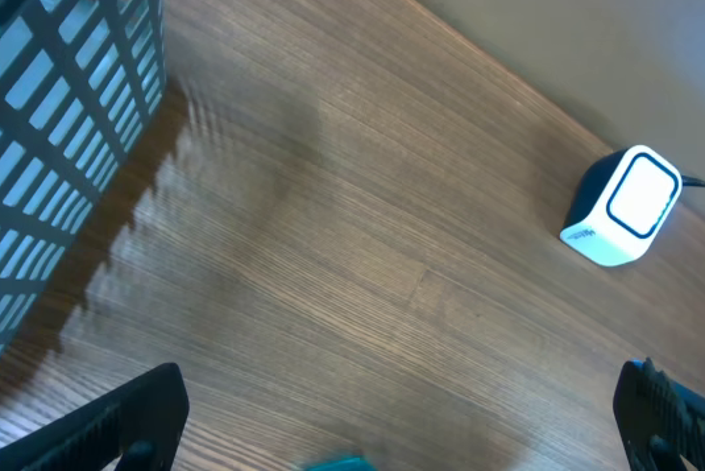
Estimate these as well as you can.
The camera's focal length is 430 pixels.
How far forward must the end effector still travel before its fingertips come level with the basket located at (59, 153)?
6.5 in in the pointing direction.
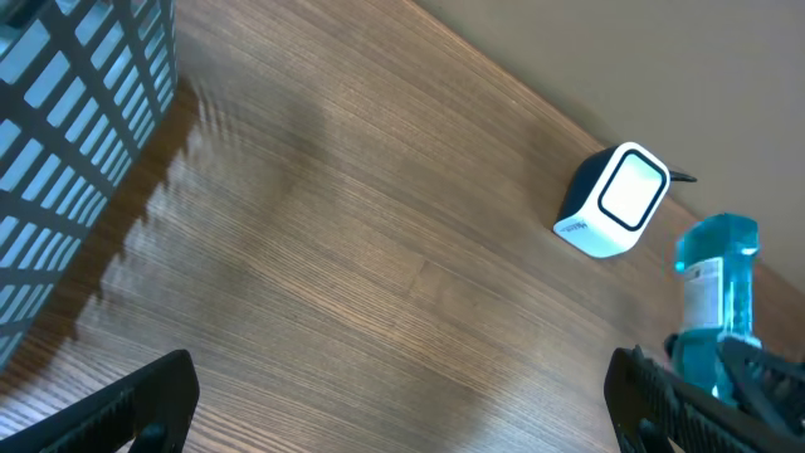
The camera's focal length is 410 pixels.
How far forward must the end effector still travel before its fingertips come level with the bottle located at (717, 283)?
7.5 in in the pointing direction.
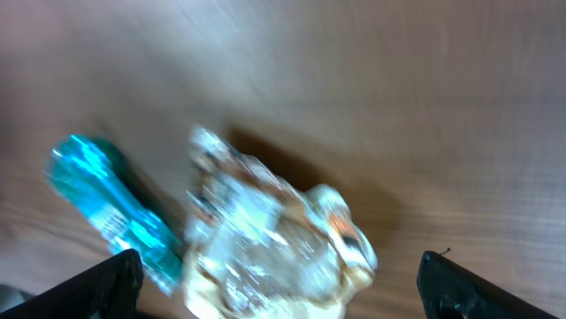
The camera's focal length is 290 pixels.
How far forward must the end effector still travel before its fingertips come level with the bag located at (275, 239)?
3.4 in in the pointing direction.
